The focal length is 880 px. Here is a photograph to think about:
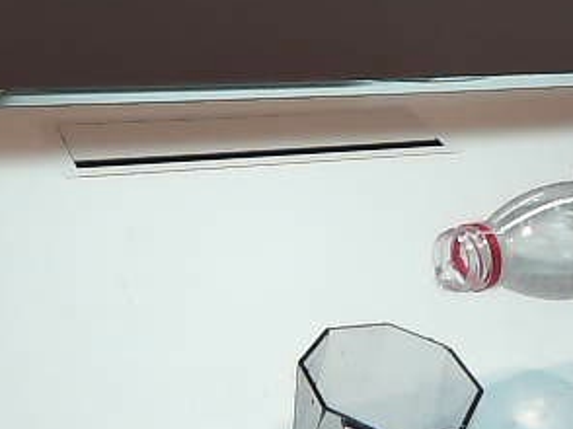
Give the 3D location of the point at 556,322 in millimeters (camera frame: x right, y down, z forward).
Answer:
(192, 77, 634)

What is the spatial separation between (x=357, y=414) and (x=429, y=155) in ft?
1.589

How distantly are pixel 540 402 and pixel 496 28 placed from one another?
550 millimetres

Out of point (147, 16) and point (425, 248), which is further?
point (147, 16)

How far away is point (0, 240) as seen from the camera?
0.636 m

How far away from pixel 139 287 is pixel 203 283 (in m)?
0.046

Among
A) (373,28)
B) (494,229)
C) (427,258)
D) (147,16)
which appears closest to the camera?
(494,229)

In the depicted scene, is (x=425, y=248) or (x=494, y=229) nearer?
(x=494, y=229)

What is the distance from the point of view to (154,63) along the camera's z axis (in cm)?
86.4

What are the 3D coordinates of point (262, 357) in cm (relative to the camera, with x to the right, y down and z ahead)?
(-1.5, 9.1, 55.6)

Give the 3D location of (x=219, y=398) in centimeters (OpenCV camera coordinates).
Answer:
(-4.0, 10.8, 51.7)

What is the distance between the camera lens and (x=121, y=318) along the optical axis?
57.3cm

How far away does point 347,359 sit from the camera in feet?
1.386

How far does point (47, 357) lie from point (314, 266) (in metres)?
0.216

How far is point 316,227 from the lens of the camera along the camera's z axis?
0.713 meters

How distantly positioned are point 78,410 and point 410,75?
0.612 metres

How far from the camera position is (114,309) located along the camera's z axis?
1.903ft

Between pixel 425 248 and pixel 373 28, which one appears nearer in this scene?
pixel 425 248

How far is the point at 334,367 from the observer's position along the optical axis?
1.373 feet

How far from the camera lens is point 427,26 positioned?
37.60 inches

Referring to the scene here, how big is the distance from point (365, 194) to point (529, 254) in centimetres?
37.1

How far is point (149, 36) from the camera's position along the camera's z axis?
84.5 centimetres

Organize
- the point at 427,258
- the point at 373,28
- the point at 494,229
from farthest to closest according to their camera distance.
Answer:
the point at 373,28
the point at 427,258
the point at 494,229
